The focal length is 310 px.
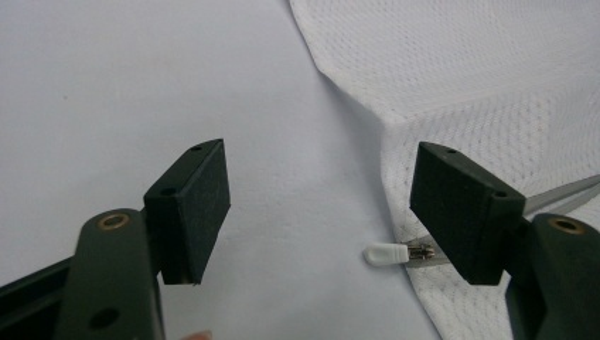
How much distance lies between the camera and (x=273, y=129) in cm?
16.6

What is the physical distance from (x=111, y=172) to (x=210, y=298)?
70 mm

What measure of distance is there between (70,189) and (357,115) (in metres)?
0.149

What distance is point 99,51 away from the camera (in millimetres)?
163

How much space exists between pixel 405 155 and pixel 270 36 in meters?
0.116

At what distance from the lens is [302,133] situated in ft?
0.555

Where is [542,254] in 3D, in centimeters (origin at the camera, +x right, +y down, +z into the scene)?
(5.1, 1.8, 6.4)

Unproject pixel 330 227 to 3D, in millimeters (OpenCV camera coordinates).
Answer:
(15, 27, 145)

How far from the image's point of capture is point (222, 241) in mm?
131

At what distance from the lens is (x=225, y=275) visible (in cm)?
12.3

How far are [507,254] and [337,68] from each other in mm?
154

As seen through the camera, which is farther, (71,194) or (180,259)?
(71,194)

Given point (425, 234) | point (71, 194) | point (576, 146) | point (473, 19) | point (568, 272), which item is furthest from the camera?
point (473, 19)

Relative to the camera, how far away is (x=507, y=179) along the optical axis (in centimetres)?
18.7

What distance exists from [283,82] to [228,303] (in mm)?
125

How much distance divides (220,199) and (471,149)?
16.8 centimetres

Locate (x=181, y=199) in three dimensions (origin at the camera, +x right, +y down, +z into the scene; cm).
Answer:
(-2.7, 0.7, 7.0)

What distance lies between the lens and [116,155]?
5.40 inches

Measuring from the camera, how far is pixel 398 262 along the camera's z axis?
0.144m

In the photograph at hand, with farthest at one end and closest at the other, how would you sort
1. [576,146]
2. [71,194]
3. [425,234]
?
[576,146] → [425,234] → [71,194]

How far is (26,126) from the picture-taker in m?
0.134

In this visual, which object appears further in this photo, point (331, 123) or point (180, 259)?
point (331, 123)

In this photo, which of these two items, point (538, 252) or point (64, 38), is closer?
point (538, 252)
